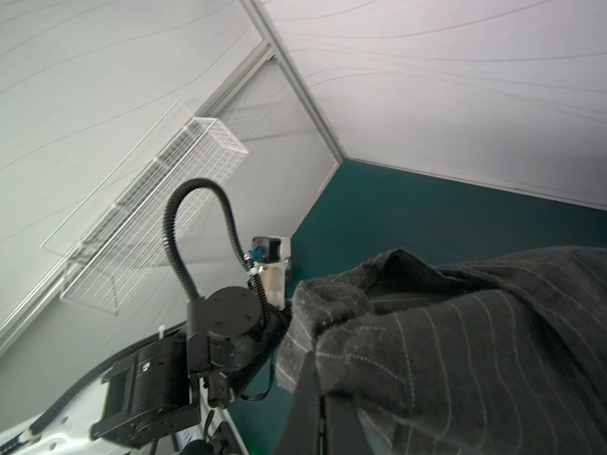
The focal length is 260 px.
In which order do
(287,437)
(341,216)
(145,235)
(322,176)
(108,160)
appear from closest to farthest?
(287,437), (108,160), (145,235), (341,216), (322,176)

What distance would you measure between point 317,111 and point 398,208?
0.351 metres

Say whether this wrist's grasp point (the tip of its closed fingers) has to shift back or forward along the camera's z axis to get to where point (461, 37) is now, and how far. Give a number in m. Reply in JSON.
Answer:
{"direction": "forward", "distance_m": 0.266}

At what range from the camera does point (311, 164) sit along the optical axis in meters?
0.842

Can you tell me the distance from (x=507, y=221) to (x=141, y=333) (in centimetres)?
89.6

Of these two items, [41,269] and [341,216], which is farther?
[341,216]

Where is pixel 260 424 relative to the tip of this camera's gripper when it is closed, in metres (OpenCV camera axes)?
(-0.093, 0.347, 0.466)

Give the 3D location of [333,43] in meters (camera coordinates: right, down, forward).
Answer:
(0.064, -0.356, 0.515)

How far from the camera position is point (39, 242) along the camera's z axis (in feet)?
1.649

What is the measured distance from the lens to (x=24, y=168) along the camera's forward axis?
1.487ft

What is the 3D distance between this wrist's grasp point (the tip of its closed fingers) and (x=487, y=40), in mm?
464

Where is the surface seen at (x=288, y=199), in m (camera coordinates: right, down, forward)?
(-0.043, -0.086, 0.830)

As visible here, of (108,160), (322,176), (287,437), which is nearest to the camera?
(287,437)

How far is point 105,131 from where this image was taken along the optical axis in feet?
1.640

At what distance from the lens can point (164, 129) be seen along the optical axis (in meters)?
0.550

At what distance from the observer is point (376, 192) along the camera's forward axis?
72.5cm

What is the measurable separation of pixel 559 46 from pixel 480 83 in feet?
0.343

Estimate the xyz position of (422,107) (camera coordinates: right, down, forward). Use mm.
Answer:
(246, -232, 511)

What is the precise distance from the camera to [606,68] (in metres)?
0.288

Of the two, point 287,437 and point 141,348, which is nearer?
point 287,437

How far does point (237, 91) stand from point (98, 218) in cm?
39.5

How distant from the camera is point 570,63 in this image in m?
0.306

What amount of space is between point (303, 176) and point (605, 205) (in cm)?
68.2

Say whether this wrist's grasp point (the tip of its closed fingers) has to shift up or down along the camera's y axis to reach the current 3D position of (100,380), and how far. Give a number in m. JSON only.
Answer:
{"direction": "down", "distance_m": 0.097}

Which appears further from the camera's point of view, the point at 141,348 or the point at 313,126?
the point at 313,126

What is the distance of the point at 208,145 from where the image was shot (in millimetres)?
596

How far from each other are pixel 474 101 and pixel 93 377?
64.6 cm
